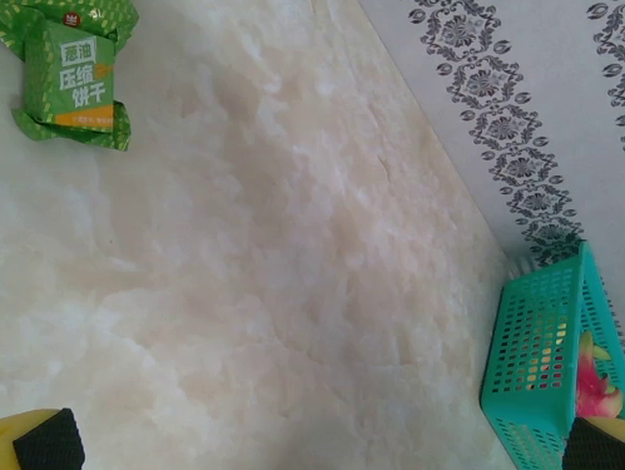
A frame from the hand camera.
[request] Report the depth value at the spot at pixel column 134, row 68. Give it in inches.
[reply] 10.3 inches
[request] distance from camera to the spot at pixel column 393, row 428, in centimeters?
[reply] 40.0 centimeters
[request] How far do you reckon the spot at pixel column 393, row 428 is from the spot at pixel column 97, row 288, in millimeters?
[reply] 276 millimeters
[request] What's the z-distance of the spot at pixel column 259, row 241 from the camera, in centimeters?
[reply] 31.3 centimeters
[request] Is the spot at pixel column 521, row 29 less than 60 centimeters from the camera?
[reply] yes
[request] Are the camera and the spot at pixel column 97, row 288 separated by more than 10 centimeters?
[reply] yes
